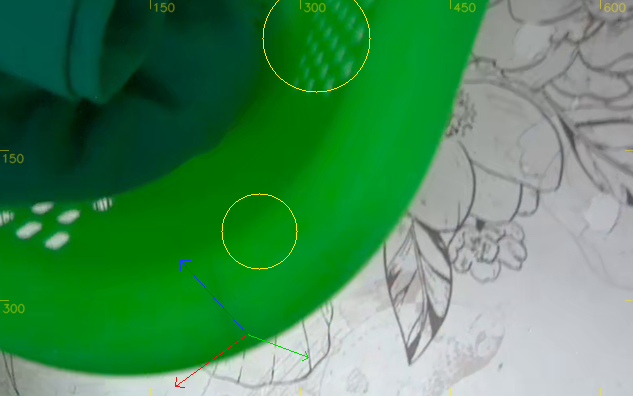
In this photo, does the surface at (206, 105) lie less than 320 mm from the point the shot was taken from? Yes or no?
yes
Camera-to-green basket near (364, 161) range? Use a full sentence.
The green basket near (364, 161) is at a depth of 100 mm.
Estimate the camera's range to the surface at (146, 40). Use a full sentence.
From the viewpoint of this photo, the surface at (146, 40) is 127 mm away.
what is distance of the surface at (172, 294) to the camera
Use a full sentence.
The distance between the camera and the surface at (172, 294) comes out to 104 mm.
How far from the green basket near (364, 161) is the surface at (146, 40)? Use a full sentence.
The segment joining the surface at (146, 40) and the green basket near (364, 161) has a length of 65 mm.
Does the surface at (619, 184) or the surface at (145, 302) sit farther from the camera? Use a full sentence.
As for the surface at (619, 184) and the surface at (145, 302), the farther away is the surface at (619, 184).
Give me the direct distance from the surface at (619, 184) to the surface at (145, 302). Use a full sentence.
Measured in 3D, the distance from the surface at (619, 184) to the surface at (145, 302) is 164 mm.
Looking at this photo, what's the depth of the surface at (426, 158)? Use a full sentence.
Looking through the camera, the surface at (426, 158) is about 100 mm away.
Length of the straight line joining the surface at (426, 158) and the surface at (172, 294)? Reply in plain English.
Straight-line distance, the surface at (426, 158) to the surface at (172, 294): 54 mm.
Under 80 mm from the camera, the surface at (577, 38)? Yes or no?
no
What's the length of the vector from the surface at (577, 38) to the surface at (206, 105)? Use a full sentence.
The Euclidean distance from the surface at (577, 38) to the surface at (206, 105) measures 128 mm.
